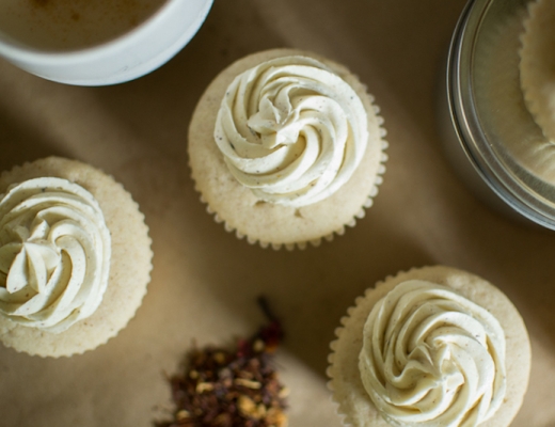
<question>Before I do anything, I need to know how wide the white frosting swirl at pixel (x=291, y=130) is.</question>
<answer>4.8 cm</answer>
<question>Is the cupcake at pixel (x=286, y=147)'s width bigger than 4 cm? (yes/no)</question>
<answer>yes</answer>
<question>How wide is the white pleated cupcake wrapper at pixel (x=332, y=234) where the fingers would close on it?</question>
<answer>5.9 cm</answer>
